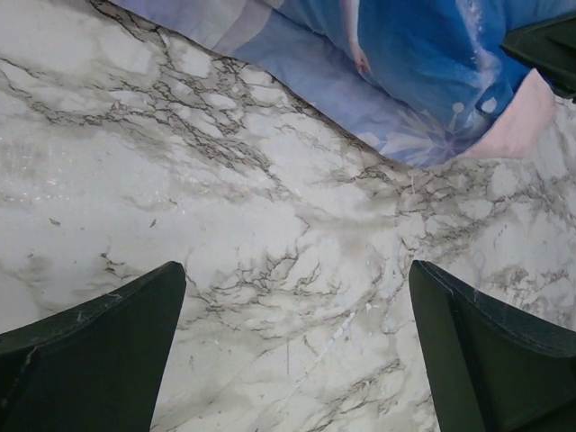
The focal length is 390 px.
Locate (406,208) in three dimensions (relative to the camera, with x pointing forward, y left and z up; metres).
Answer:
(0.401, -0.125, 0.008)

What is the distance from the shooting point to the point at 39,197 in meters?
0.24

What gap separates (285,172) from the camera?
322 mm

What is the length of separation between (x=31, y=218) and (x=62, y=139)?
0.161ft

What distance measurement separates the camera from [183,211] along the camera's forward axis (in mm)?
279

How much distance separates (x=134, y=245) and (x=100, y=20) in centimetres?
14.2

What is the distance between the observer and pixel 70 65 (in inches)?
9.53

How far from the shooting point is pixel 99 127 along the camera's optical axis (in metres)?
0.25

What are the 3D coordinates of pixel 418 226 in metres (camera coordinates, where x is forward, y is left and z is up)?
(0.413, -0.143, -0.011)

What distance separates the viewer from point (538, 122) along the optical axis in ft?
1.07

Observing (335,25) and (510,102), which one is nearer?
(335,25)

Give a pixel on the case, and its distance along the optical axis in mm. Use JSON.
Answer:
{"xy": [400, 73], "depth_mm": 276}

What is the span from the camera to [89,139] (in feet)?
0.81

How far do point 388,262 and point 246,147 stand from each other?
7.40 inches

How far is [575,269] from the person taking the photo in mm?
636

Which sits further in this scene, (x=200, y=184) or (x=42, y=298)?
(x=200, y=184)

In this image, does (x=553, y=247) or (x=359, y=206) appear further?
(x=553, y=247)

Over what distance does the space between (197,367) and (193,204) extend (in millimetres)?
119
